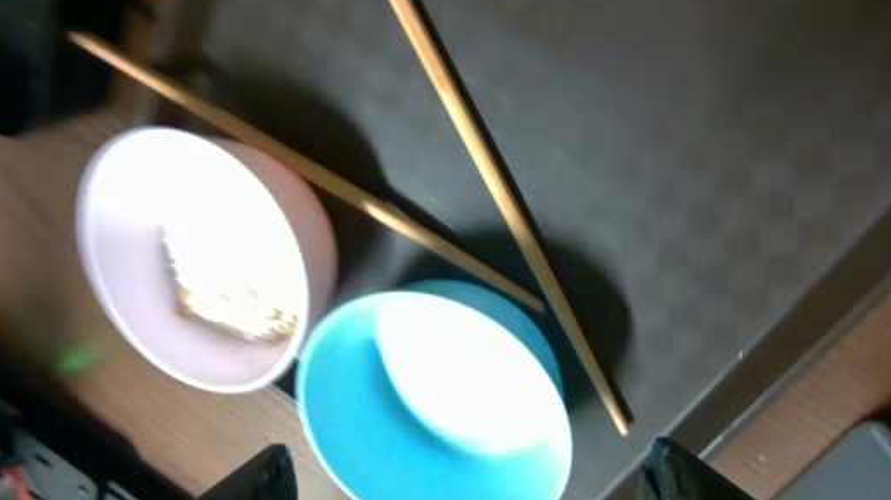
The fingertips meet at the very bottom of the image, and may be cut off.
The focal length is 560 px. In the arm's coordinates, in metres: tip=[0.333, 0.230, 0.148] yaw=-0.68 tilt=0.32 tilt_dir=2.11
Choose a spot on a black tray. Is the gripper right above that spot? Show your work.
Black tray: pixel (751, 125)
Going straight down, the gripper lands at: (572, 257)
Gap right in the image ≈ 0.060 m
Gap up in the image ≈ 0.055 m
Image right, in the arm's axes = (cos(yaw), sin(yaw)) = (cos(-0.68), sin(-0.68)) = (0.778, -0.629)
Image up, in the arm's axes = (-sin(yaw), cos(yaw)) = (0.629, 0.778)
Move = gap right × image right + gap up × image up = 0.060 × (0.778, -0.629) + 0.055 × (0.629, 0.778) = (0.081, 0.005) m
New position = tip + move = (0.333, 0.230) + (0.081, 0.005) = (0.414, 0.235) m
Distance to move = √(0.081² + 0.005²) = 0.081 m
Lined up (within 0.02 m)? 0.081 ≥ 0.02, so no
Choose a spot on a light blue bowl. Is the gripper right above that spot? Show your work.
Light blue bowl: pixel (459, 495)
Going straight down, the gripper lands at: (572, 257)
Gap right in the image ≈ -0.043 m
Gap up in the image ≈ -0.116 m
Image right, in the arm's axes = (cos(yaw), sin(yaw)) = (cos(-0.68), sin(-0.68)) = (0.778, -0.629)
Image up, in the arm's axes = (-sin(yaw), cos(yaw)) = (0.629, 0.778)
Move = gap right × image right + gap up × image up = -0.043 × (0.778, -0.629) + (-0.116) × (0.629, 0.778) = (-0.106, -0.063) m
New position = tip + move = (0.333, 0.230) + (-0.106, -0.063) = (0.227, 0.167) m
Distance to move = √((-0.106)² + (-0.063)²) = 0.123 m
Lined up (within 0.02 m)? 0.123 ≥ 0.02, so no
